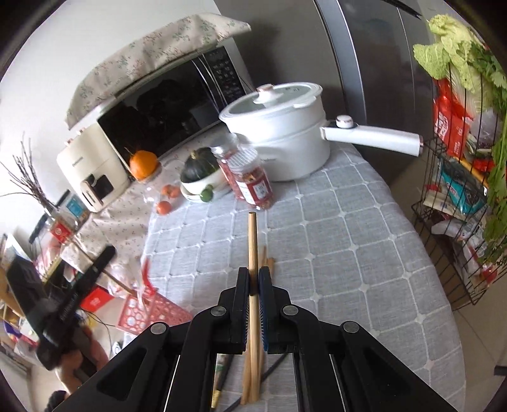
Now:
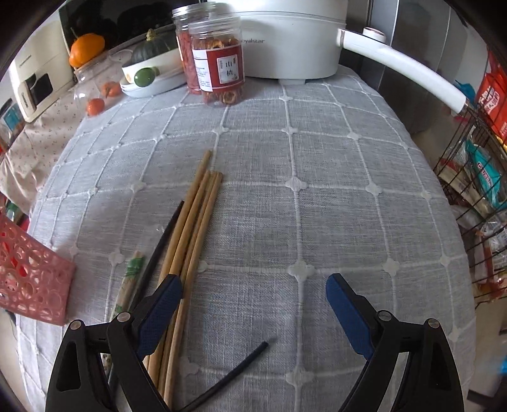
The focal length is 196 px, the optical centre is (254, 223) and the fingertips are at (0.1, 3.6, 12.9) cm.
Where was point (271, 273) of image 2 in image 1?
[302, 301]
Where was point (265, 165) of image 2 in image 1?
[294, 249]
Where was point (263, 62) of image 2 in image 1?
[280, 171]
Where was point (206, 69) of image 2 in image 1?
[248, 193]
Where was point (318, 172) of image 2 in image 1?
[321, 247]
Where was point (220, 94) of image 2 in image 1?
[260, 204]
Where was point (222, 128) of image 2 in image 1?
[267, 228]
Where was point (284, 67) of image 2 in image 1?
[294, 171]
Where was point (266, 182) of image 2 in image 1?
[296, 258]
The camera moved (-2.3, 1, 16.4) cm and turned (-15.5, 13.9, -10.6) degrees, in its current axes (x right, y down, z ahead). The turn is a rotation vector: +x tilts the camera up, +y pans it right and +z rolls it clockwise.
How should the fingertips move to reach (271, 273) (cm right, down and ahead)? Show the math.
Match in image 1: (302, 301)
Lens distortion: too large to triangulate
Depth by eye ≈ 12.2 cm
Right of the camera = (x − centre x) × depth ÷ focal length = (271 − 254) × 12.2 ÷ 196 = 1.1 cm
Down from the camera = (y − centre y) × depth ÷ focal length = (273 − 223) × 12.2 ÷ 196 = 3.1 cm
From the fingertips = (right, down, depth) − fingertips = (1.1, 3.1, 12.2) − (0.1, 3.6, 12.9) = (1.0, -0.5, -0.7) cm
Would closing now pinch that exact spot? yes
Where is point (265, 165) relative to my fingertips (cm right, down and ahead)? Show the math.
Match in image 1: (294, 249)
Lens distortion: too large to triangulate
Depth by eye ≈ 16.3 cm
Right of the camera ≈ 0.9 cm
Down from the camera ≈ -5.0 cm
From the fingertips = (right, down, depth) − fingertips = (0.9, -5.0, 16.3) − (0.1, 3.6, 12.9) = (0.8, -8.6, 3.4) cm
Would closing now pinch that exact spot? no
